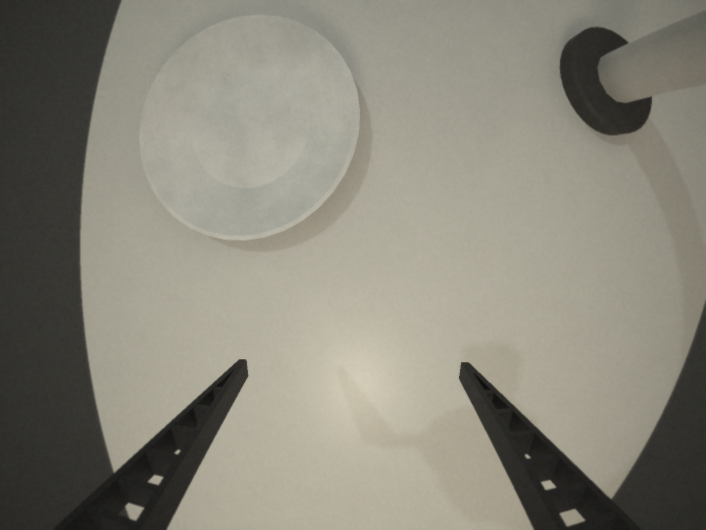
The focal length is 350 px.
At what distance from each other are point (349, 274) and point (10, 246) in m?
1.518

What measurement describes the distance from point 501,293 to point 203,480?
335 millimetres

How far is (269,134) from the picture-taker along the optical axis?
0.739 feet

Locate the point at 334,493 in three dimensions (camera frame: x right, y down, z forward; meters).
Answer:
(-0.018, 0.220, 0.293)

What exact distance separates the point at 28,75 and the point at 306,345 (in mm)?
1522

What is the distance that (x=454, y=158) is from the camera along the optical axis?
0.756 ft

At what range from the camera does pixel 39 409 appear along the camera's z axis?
42.76 inches

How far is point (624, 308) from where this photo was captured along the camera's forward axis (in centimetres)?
25.1

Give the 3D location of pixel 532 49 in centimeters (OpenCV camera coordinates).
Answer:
(13.7, -16.4, 21.1)

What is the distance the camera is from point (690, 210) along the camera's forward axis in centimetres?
23.0

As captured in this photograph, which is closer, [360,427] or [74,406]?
[360,427]

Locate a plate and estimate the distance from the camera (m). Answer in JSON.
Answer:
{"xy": [249, 127], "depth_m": 0.224}

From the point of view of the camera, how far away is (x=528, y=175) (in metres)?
0.231

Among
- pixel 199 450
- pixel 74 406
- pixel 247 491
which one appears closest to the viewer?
pixel 199 450

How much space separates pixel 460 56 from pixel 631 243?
0.211 meters

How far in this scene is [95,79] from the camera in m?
0.813

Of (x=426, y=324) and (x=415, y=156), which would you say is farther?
(x=426, y=324)

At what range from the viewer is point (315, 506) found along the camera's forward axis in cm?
29.8
